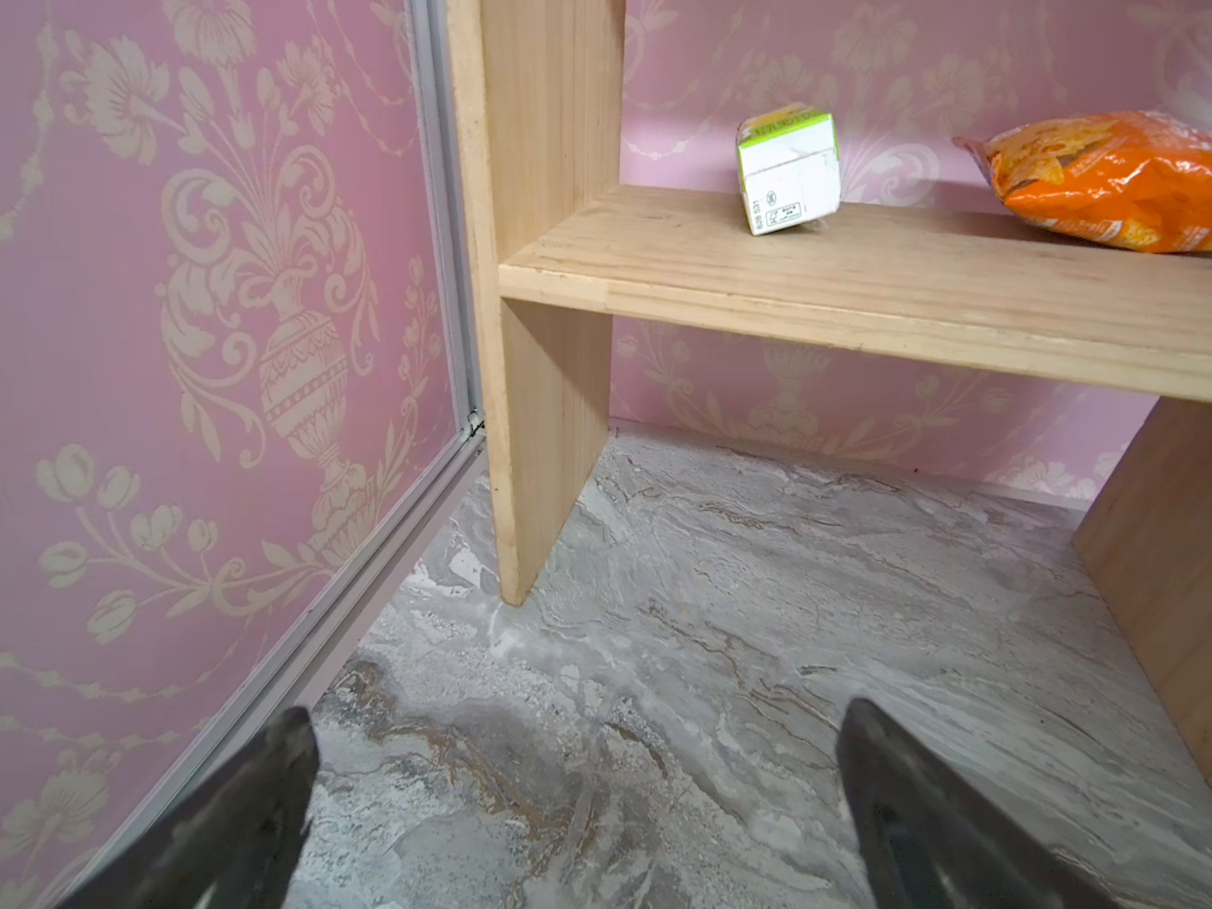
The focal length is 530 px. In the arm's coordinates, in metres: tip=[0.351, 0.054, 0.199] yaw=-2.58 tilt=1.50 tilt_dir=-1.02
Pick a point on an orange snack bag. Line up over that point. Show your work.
Orange snack bag: pixel (1127, 180)
Where the gripper would land: below the image
Offset right in the image ≈ 0.247 m
Offset up in the image ≈ 0.204 m
Image right, in the arm's axes = (cos(yaw), sin(yaw)) = (cos(-2.58), sin(-2.58)) = (-0.846, -0.533)
Image up, in the arm's axes = (-sin(yaw), cos(yaw)) = (0.533, -0.846)
Move = offset right × image right + offset up × image up = 0.247 × (-0.846, -0.533) + 0.204 × (0.533, -0.846) = (-0.100, -0.304) m
Target = tip + move = (0.351, 0.054) + (-0.100, -0.304) = (0.251, -0.250) m
Distance to move = √((-0.100)² + (-0.304)²) = 0.320 m
Lined up already (within 0.02 m)? 0.320 ≥ 0.02, so no
